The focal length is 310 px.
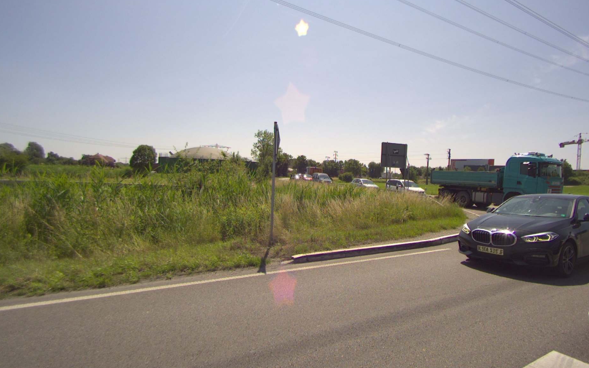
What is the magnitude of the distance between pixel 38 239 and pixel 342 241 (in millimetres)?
6266

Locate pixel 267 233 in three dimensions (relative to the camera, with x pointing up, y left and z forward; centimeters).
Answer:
(-107, 60, 705)

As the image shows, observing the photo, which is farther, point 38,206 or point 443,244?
point 443,244

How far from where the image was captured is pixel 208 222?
820 centimetres

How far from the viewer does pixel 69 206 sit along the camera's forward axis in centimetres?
743

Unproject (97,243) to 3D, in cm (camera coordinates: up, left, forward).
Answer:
(-121, 417, 668)

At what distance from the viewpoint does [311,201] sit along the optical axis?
10.9 meters

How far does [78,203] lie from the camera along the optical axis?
280 inches

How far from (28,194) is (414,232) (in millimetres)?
9477

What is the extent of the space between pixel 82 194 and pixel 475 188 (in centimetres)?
2171

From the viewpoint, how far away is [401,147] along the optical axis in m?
21.7

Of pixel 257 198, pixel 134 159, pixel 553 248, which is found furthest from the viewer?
pixel 134 159

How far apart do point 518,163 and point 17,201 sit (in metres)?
22.2

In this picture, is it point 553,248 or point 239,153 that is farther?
point 239,153

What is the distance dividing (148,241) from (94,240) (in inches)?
41.5

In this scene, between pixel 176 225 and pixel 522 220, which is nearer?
pixel 522 220

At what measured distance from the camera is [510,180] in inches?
725

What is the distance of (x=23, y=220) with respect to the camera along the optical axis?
22.2 ft

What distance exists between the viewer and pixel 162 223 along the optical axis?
7.84 meters

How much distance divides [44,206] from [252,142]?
207 ft

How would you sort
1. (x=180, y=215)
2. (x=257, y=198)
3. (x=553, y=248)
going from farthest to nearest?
(x=257, y=198), (x=180, y=215), (x=553, y=248)

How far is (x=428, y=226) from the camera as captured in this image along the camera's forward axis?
9.91 m

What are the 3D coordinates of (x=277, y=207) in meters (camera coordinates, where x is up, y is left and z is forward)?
(-0.72, 0.52, 9.79)
